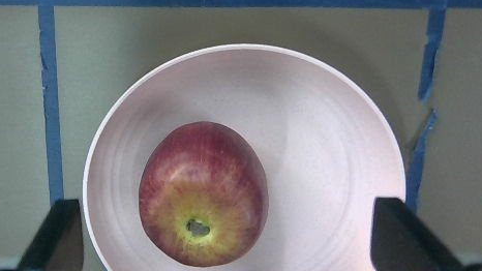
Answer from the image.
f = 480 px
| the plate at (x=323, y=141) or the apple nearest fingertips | the apple |
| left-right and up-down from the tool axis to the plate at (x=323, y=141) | 2.7 inches to the right, 0.8 inches down |
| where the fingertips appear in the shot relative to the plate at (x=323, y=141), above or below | below |
